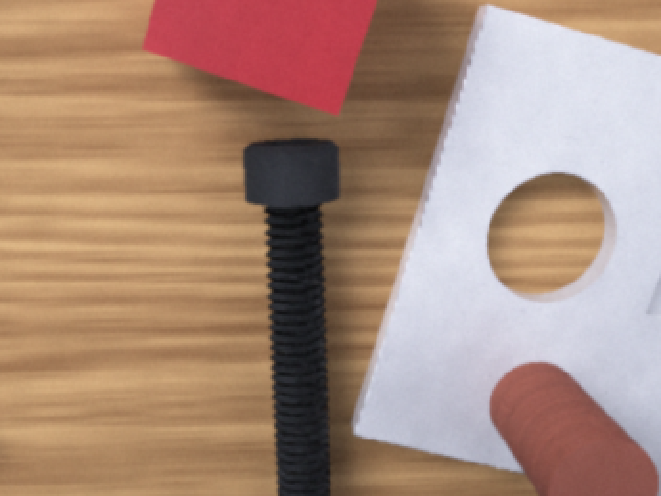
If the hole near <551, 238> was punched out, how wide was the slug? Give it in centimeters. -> Around 5 cm
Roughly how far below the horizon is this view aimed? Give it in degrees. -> Around 77°
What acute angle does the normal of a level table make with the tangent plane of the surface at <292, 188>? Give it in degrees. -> Around 87°
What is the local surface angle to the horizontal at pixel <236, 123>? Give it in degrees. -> Around 0°
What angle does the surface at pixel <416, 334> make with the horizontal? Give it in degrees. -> Around 0°
